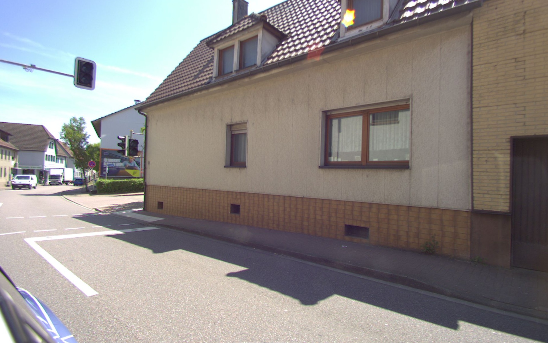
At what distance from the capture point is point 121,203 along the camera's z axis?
17027 millimetres

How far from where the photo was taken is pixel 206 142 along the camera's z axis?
10.2 meters

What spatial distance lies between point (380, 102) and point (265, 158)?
11.2ft

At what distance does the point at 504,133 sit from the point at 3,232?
37.7ft

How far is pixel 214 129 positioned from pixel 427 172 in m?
6.81

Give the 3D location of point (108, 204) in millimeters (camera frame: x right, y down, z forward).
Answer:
(-9274, 1881, 16350)

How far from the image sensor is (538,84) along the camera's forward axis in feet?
14.6

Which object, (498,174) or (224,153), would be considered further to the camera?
(224,153)

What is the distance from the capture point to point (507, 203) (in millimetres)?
4642

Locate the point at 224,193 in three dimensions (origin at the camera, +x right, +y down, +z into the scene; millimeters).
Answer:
(-1507, 731, 9496)

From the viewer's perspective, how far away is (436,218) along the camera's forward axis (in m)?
5.40

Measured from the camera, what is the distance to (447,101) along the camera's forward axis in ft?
17.5

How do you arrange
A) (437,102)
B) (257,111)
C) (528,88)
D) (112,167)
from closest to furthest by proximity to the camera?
1. (528,88)
2. (437,102)
3. (257,111)
4. (112,167)

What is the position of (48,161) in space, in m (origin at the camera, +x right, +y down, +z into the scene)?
(-47.35, -1.81, 60.91)

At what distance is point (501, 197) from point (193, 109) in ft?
30.9

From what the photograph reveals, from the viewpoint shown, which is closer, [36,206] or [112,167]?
[36,206]

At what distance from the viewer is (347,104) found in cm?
667

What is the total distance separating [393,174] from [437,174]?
800 millimetres

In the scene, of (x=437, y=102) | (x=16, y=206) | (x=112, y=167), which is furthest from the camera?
(x=112, y=167)

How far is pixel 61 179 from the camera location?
56514mm

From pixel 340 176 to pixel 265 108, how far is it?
10.1 feet

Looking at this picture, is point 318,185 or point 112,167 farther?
point 112,167

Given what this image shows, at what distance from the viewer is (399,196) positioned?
19.1 ft
